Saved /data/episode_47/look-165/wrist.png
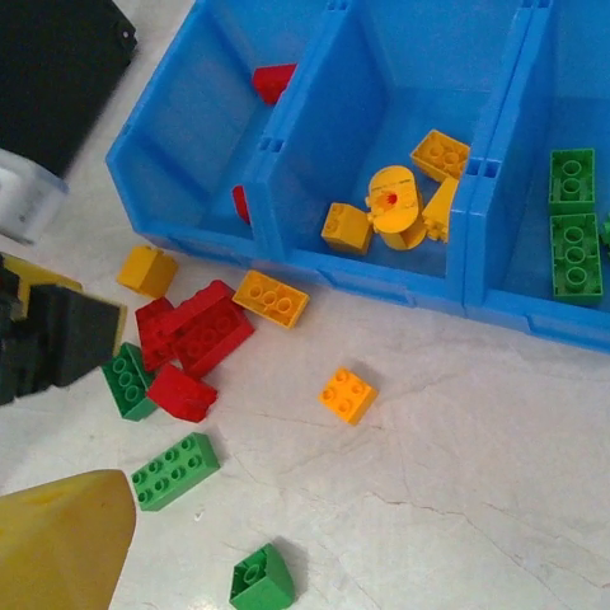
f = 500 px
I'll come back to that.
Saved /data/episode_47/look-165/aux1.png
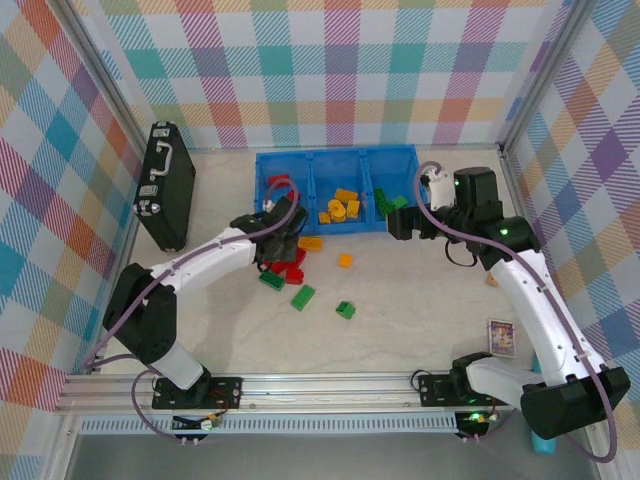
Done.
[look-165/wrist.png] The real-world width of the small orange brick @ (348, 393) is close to 3.5 cm.
